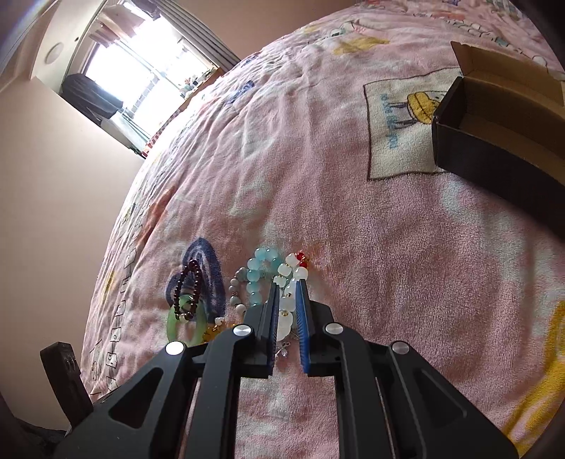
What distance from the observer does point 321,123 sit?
0.226 m

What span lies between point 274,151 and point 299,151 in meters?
0.040

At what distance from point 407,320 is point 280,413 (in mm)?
114

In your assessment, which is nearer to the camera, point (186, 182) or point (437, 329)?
point (437, 329)

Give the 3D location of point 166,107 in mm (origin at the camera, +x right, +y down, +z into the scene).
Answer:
(-1561, -1654, 2193)

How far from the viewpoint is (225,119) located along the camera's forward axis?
1.543 ft

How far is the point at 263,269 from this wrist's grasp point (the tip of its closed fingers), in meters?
0.067

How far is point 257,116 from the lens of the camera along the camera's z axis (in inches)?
13.88

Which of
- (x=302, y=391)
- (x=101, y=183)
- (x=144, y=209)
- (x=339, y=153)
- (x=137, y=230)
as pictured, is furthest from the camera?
(x=101, y=183)

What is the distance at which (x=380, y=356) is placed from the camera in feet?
0.213

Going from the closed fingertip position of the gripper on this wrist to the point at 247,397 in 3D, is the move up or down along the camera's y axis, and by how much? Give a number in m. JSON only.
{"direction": "down", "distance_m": 0.100}

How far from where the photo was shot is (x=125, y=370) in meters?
0.251

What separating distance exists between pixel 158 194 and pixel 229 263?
38.8cm

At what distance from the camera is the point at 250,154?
28.9cm

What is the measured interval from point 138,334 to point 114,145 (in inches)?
83.68

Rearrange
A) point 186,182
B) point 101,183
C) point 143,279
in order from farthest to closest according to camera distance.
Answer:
point 101,183 > point 186,182 > point 143,279

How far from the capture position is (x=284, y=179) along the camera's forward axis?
21.9 centimetres

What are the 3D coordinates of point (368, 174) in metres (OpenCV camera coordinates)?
(0.067, -0.047, 0.162)

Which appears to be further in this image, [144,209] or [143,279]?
[144,209]

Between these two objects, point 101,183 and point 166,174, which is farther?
point 101,183

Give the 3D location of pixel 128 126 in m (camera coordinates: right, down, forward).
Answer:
(-2.146, -1.450, 2.130)

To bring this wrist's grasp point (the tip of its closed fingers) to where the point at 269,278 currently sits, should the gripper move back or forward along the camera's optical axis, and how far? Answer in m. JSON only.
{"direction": "forward", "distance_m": 0.057}

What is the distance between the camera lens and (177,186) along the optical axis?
43.1cm

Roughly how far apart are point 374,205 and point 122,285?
559 mm

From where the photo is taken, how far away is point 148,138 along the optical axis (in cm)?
242.9

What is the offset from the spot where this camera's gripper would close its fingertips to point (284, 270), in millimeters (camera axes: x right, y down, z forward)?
(-2, -7, 39)

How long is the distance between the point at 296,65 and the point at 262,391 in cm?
58.8
